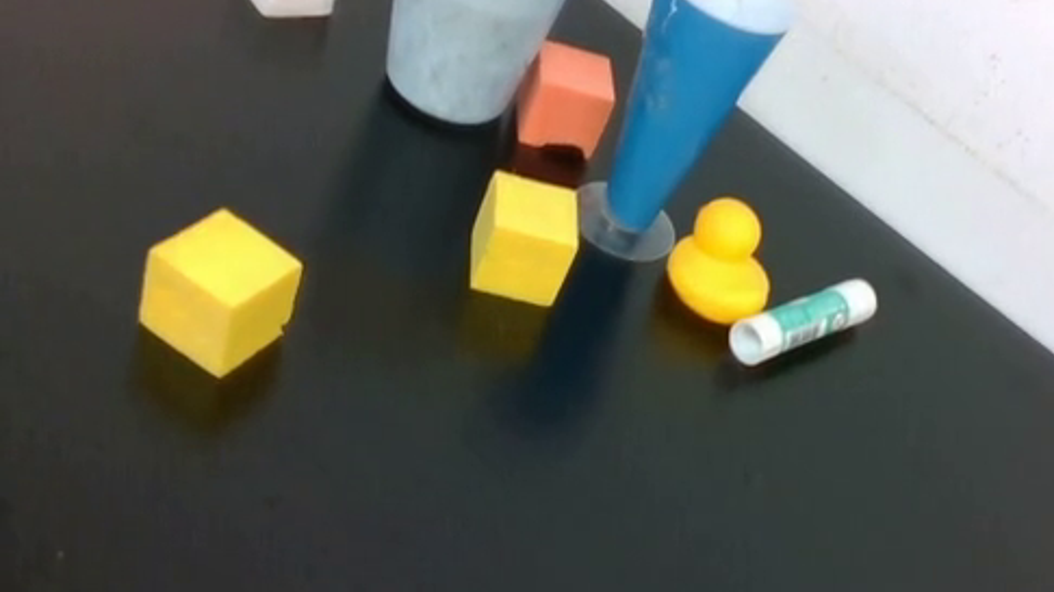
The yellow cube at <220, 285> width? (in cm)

Approximately 5.6 centimetres.

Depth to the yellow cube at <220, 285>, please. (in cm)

Approximately 44.3 centimetres.

